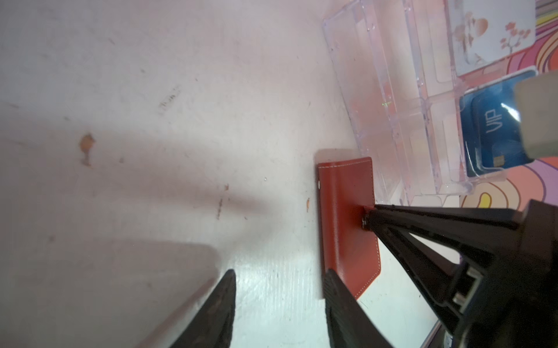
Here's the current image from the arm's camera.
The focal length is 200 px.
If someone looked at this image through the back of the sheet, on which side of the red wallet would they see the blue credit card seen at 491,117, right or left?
Left.
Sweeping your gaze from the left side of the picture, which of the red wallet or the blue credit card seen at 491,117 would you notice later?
The blue credit card.
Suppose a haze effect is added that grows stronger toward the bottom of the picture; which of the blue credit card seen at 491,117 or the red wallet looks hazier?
The red wallet.
